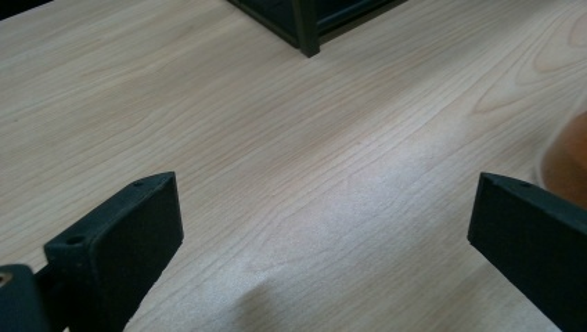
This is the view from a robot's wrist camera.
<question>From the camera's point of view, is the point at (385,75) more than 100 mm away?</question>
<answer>Yes.</answer>
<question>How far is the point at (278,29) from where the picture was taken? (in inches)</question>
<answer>7.4 in.</answer>
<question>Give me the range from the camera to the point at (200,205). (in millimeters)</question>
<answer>119 mm.</answer>
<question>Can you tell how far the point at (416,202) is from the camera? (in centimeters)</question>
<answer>10.4 cm.</answer>
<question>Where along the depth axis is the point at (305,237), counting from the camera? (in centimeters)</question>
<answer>10.3 cm.</answer>
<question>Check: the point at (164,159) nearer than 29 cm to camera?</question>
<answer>Yes.</answer>
